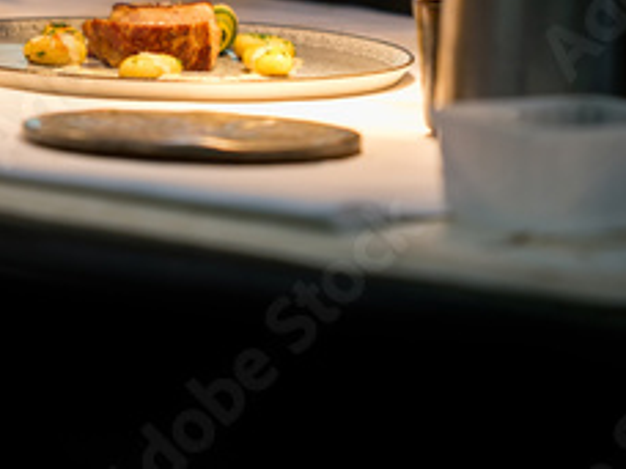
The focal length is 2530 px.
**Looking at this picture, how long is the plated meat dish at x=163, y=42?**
0.15 metres.

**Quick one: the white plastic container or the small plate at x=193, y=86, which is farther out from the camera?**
The small plate.

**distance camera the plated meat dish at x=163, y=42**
1.46 metres.

